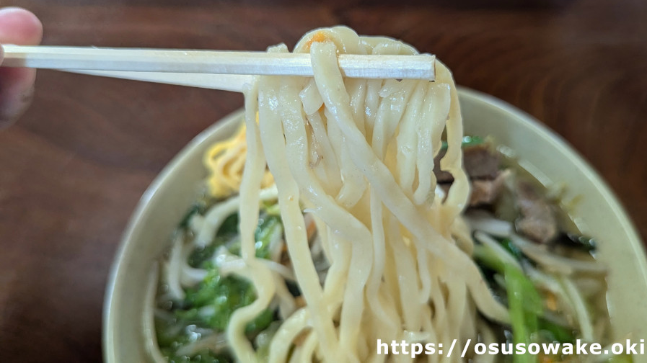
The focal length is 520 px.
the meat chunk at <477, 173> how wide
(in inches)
0.9 inches
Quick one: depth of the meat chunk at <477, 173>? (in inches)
Somewhere near 7.6 inches.
